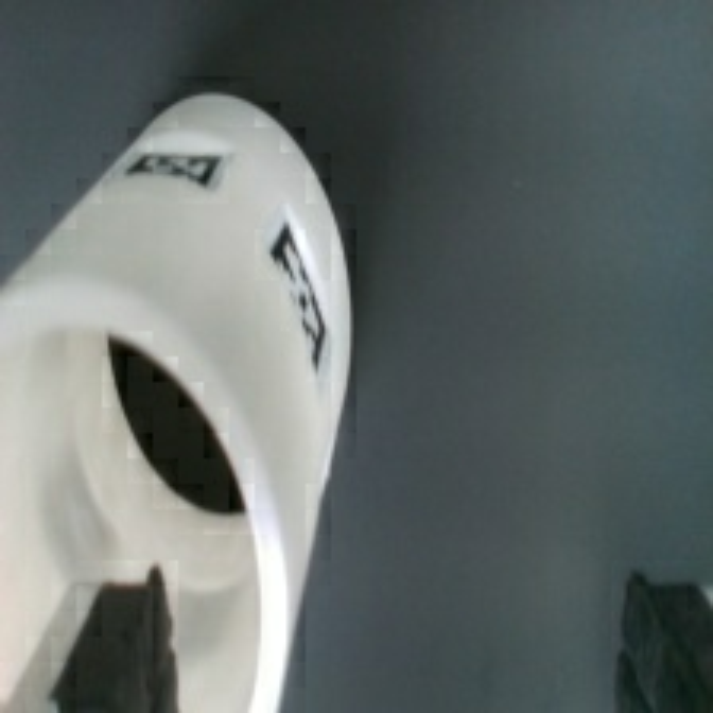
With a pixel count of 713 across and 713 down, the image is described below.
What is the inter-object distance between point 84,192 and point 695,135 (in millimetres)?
208

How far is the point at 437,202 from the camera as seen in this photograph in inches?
6.83

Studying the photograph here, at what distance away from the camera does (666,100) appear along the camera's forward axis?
172mm

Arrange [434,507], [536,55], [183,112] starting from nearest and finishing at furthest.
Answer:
[183,112] → [536,55] → [434,507]

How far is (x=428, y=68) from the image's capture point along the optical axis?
6.56 inches

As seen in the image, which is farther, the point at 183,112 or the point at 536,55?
the point at 536,55

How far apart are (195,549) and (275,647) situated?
91mm

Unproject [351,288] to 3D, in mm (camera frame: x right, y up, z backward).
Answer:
(-3, 12, -176)

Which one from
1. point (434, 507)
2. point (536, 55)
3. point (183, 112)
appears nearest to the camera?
point (183, 112)

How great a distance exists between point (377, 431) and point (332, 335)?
0.157ft

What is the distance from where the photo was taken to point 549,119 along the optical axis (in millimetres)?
171

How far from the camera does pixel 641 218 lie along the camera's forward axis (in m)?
0.178

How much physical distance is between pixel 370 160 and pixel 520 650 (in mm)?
124

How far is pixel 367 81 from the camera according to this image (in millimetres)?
166

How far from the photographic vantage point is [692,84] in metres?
0.172

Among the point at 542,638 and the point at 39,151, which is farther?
the point at 542,638

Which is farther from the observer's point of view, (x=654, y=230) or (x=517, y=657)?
(x=517, y=657)

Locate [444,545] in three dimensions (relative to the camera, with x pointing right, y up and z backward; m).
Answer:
(0.032, -0.042, -0.193)

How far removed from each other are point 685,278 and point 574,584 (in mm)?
76

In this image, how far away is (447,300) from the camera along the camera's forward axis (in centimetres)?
17.9

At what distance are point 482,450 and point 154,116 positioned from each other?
131mm

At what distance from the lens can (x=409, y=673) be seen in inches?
7.88

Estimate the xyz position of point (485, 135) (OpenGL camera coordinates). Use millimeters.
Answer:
(42, 41, -171)
